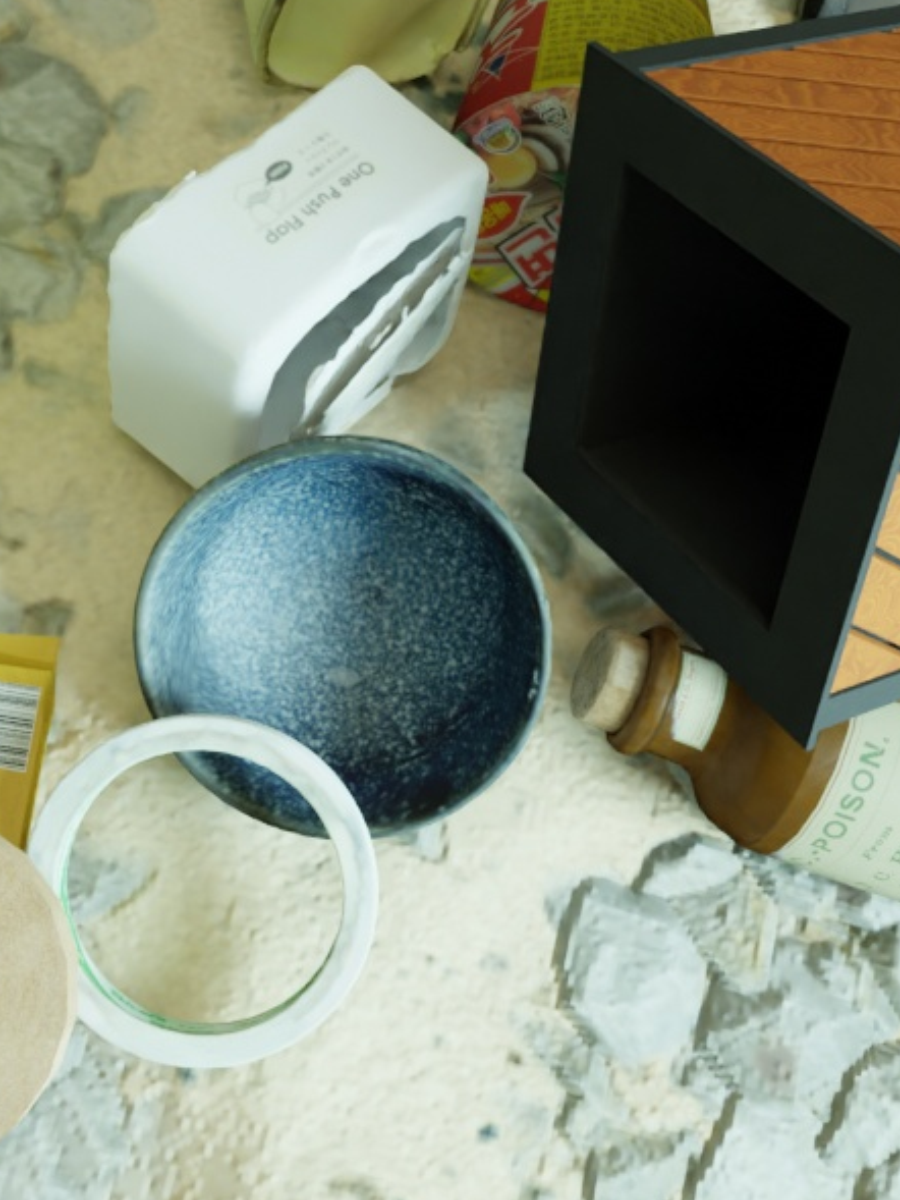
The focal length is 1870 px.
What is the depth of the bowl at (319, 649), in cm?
52.9
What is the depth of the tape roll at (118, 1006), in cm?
50.0
